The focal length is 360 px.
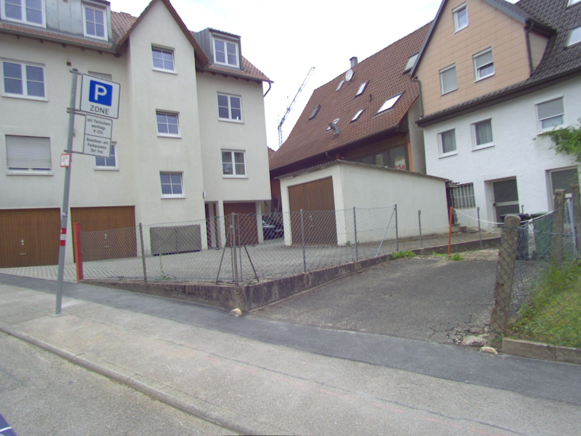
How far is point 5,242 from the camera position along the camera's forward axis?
1222 cm

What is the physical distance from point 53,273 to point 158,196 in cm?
616

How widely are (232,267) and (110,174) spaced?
9491 mm

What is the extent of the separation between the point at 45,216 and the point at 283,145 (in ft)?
62.3

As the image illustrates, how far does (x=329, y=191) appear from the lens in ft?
37.4

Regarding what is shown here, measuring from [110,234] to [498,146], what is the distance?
15689mm

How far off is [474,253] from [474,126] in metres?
8.72

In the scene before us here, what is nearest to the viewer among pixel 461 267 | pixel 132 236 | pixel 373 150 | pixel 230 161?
pixel 461 267

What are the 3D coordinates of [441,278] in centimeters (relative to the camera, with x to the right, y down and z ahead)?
(235, 92, 591)

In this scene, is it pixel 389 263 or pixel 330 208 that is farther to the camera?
pixel 330 208

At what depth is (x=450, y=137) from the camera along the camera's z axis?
54.1 ft

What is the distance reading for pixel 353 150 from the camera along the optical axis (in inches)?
820

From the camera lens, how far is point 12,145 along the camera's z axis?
1243 cm

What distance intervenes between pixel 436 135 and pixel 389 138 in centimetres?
263

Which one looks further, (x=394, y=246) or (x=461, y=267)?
(x=394, y=246)

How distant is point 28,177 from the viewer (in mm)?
12607

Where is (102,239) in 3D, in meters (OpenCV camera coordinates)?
(-7.54, 0.86, 14.03)

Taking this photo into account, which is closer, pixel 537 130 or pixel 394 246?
pixel 394 246

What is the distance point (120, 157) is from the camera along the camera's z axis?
14.6 metres

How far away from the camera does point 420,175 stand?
13.1m

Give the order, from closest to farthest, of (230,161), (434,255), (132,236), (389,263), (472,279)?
1. (472,279)
2. (389,263)
3. (434,255)
4. (132,236)
5. (230,161)

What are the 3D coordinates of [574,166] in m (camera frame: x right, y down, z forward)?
(9.34, -1.64, 12.75)

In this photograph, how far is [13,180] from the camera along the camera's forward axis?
40.5ft
